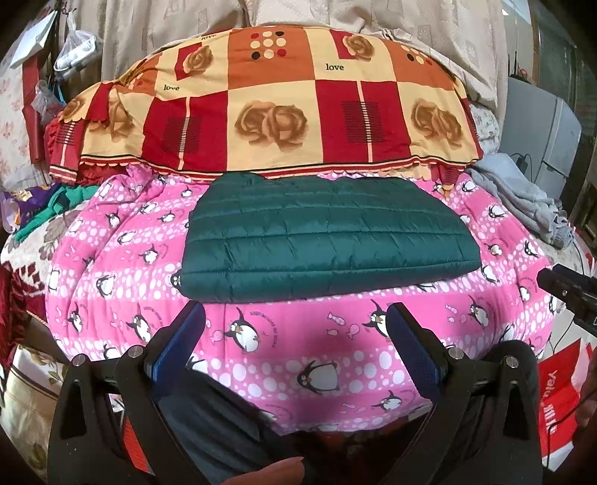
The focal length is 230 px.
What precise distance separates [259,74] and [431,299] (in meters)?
0.713

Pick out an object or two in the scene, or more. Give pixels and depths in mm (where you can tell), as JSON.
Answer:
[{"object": "pink penguin quilt", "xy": [298, 347], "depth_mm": 270}, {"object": "dark green quilted jacket", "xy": [324, 239], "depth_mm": 282}, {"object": "red bag", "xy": [559, 396]}]

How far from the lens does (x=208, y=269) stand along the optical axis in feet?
0.854

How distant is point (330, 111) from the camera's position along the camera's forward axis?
1.881 ft

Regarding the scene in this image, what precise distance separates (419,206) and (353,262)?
190mm

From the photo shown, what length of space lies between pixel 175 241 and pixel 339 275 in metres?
0.293

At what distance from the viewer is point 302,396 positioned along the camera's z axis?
0.251 metres

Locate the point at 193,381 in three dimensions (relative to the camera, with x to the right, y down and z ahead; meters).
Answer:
(-0.131, 0.175, 0.235)

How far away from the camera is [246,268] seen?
266mm

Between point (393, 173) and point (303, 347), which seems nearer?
point (303, 347)

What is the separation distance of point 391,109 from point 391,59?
20.3 centimetres

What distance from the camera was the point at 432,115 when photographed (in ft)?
1.822

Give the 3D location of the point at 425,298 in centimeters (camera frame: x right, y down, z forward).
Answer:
(19.8, 8.2, 30.8)

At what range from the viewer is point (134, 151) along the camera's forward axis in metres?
0.471

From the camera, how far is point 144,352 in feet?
0.211

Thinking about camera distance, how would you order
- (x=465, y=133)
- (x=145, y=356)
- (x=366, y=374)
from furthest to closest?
(x=465, y=133) → (x=366, y=374) → (x=145, y=356)

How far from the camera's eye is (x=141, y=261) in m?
0.344

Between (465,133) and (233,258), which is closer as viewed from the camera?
(233,258)
